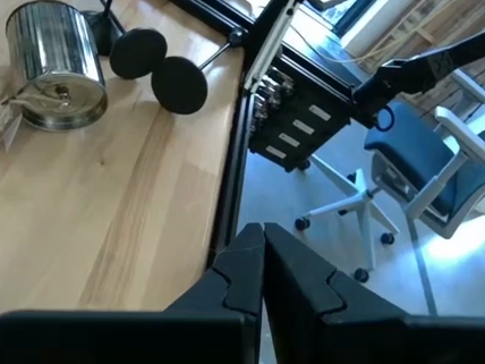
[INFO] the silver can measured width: 0.07 metres
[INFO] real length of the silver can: 0.11 metres
